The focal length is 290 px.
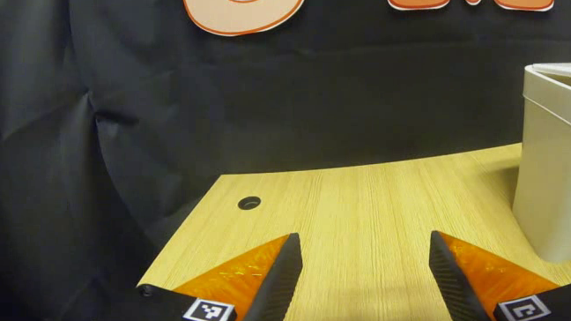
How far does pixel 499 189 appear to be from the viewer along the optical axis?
43.7cm

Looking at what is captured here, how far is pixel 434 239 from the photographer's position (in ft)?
0.43

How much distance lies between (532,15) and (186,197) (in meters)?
0.96

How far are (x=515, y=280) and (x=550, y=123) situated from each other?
11.37 inches

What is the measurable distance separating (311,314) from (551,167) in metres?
0.39

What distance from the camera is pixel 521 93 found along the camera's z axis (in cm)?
44.6

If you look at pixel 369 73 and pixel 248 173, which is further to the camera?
pixel 248 173

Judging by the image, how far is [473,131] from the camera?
1.739 feet

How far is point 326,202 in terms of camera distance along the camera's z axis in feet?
1.85

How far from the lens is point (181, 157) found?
0.69m

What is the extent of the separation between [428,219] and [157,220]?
2.196 feet

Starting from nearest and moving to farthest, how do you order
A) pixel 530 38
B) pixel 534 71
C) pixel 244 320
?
pixel 244 320 → pixel 534 71 → pixel 530 38

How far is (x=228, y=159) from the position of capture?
2.236 feet

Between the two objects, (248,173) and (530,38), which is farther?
(248,173)

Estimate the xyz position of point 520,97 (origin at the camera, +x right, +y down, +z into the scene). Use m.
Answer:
(0.516, -0.146, 0.452)

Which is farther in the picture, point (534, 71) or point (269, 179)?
point (269, 179)

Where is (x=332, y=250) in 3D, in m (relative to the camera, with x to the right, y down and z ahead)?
(0.070, 0.170, 0.447)

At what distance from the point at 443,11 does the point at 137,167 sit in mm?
783

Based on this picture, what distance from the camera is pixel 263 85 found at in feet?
1.77

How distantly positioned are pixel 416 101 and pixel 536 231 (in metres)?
0.36

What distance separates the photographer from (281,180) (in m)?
0.68

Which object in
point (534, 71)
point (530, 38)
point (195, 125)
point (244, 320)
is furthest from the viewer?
point (195, 125)

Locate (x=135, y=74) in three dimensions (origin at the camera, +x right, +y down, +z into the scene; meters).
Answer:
(-0.355, -0.195, 0.552)
